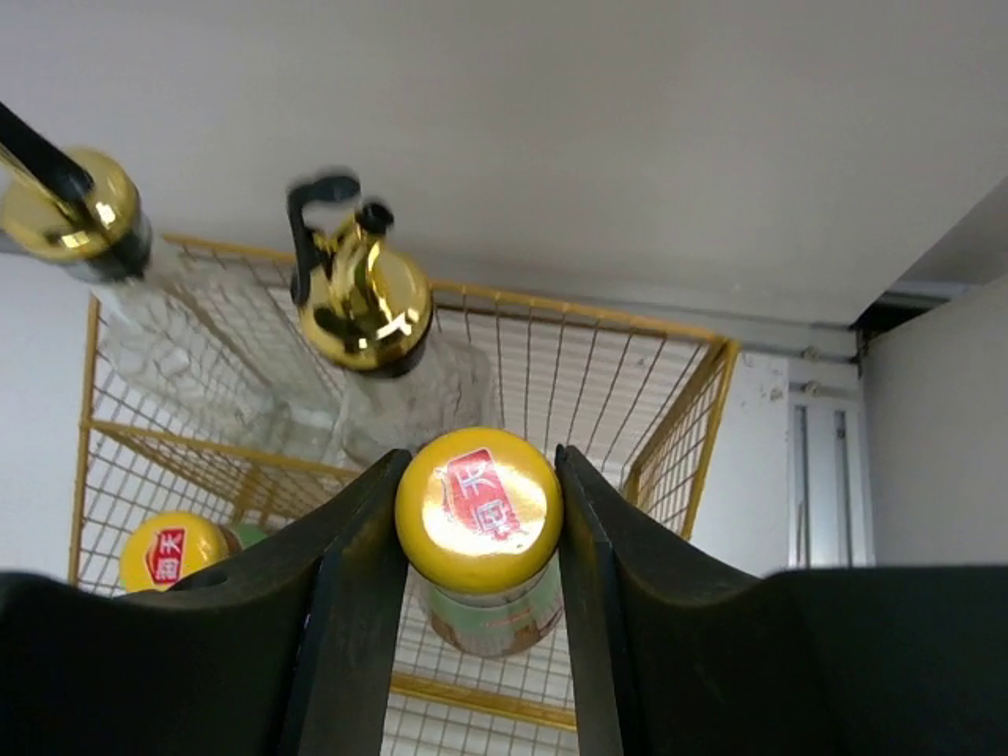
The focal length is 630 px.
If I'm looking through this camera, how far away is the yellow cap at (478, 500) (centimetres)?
approx. 11.4 cm
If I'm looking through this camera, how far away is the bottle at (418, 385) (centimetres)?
approx. 19.4 cm
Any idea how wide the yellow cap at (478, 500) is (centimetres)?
approx. 3.1 cm
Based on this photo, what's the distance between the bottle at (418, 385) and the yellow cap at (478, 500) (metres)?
approx. 0.086 m
